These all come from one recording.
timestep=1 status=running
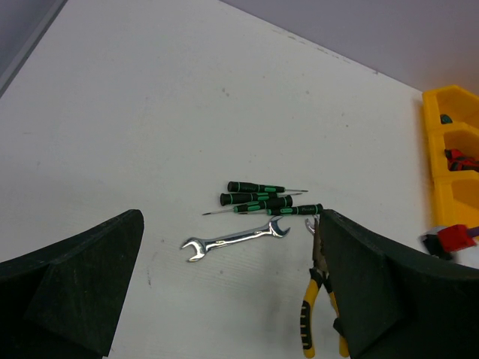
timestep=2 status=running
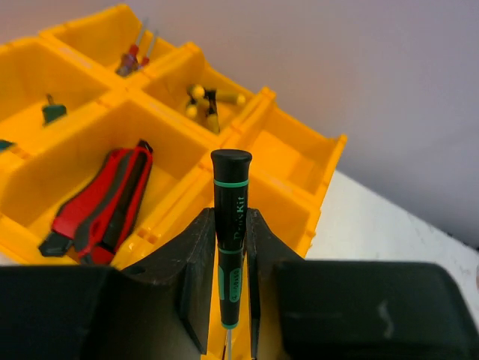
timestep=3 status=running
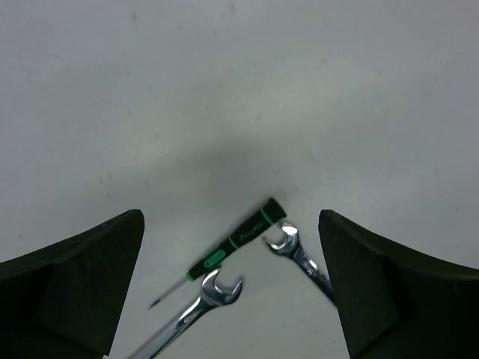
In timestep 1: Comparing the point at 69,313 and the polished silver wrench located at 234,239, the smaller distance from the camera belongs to the point at 69,313.
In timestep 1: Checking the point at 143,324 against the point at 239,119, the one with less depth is the point at 143,324.
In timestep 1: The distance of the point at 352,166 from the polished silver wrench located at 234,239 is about 28.9 cm.
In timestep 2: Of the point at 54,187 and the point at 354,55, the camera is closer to the point at 54,187.
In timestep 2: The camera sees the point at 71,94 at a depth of 33.6 cm.
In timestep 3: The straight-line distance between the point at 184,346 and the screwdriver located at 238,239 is 11.4 cm.
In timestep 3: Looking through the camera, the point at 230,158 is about 23.3 cm away.
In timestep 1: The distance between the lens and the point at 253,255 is 42.8 cm.
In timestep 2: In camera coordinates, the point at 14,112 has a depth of 32.7 cm.
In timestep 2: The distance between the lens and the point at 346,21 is 35.7 cm.
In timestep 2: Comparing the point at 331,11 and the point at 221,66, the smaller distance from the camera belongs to the point at 331,11.
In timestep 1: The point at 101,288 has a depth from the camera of 10.7 cm.
